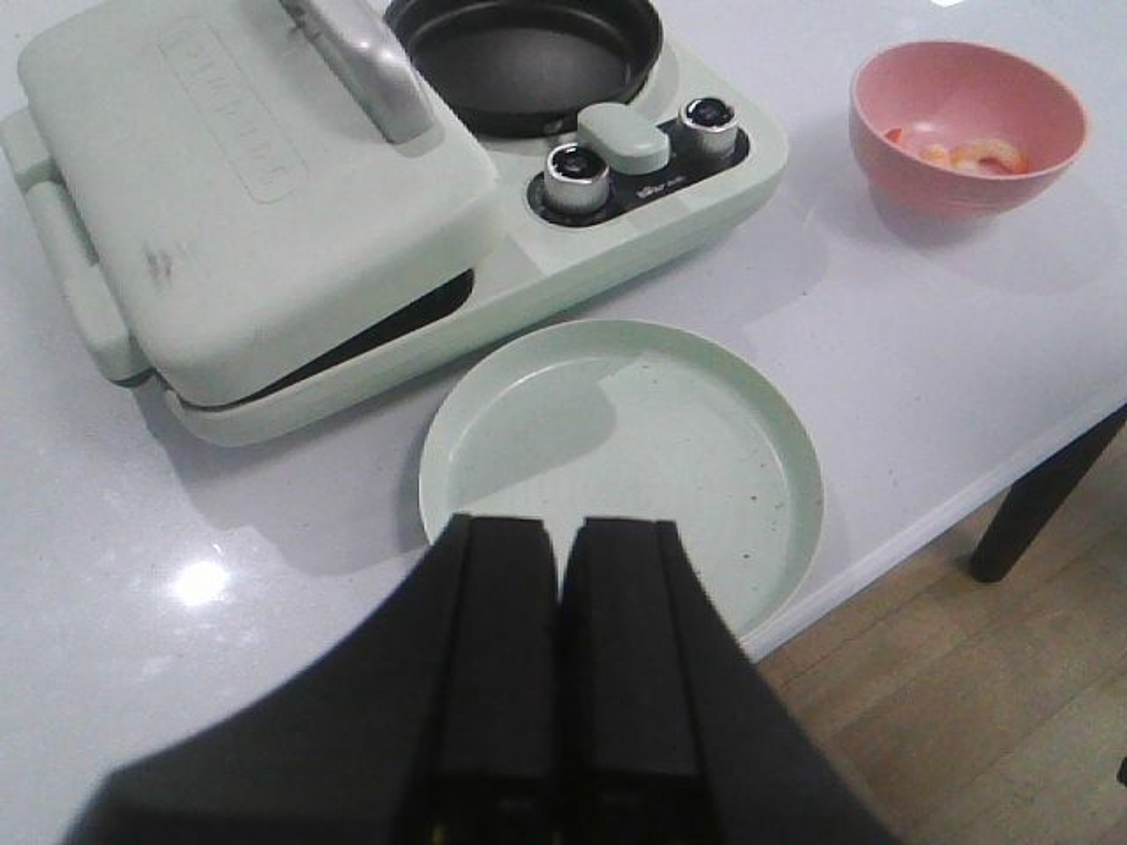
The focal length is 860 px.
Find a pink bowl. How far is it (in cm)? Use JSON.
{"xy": [944, 92], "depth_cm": 56.1}
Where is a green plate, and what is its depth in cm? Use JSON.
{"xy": [592, 418], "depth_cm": 43.4}
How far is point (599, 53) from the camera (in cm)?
53.8
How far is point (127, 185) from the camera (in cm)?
38.6
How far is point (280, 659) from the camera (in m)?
0.36
